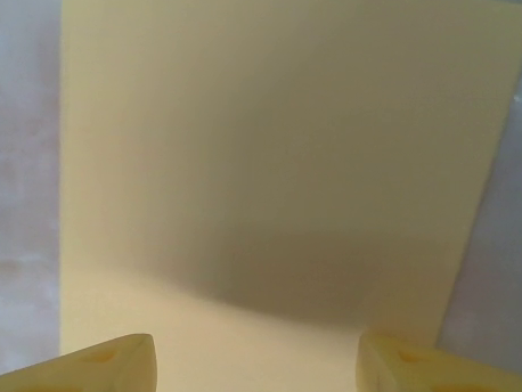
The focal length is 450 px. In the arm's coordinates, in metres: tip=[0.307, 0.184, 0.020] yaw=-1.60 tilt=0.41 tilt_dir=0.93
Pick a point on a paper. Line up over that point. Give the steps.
Paper: pixel (280, 140)
Spot straight below the gripper: (271, 331)
Error right in the picture ≈ 0.003 m
Error up in the picture ≈ 0.044 m
Picture right, in the arm's axes = (cos(yaw), sin(yaw)) = (cos(-1.60), sin(-1.60)) = (-0.029, -1.000)
Picture up, in the arm's axes = (-sin(yaw), cos(yaw)) = (1.000, -0.029)
Move = error right · picture right + error up · picture up = 0.003 · (-0.029, -1.000) + 0.044 · (1.000, -0.029) = (0.044, -0.004) m
Target = tip + move = (0.307, 0.184) + (0.044, -0.004) = (0.351, 0.180) m
Distance to move = √(0.044² + (-0.004)²) = 0.044 m
Already lined up (within 0.02 m)? 0.044 ≥ 0.02, so no
